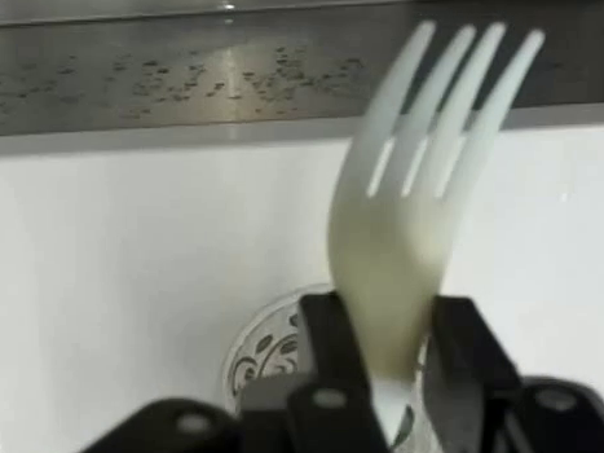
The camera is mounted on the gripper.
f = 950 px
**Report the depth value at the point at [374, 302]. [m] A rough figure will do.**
That's 0.17 m.

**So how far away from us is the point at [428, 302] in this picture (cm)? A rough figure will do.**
It's 17 cm away.

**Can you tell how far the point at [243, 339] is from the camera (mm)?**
About 350 mm.

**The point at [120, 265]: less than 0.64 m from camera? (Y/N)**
Y

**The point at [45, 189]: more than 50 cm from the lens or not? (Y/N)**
N

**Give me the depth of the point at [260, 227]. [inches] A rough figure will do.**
Somewhere near 13 in.

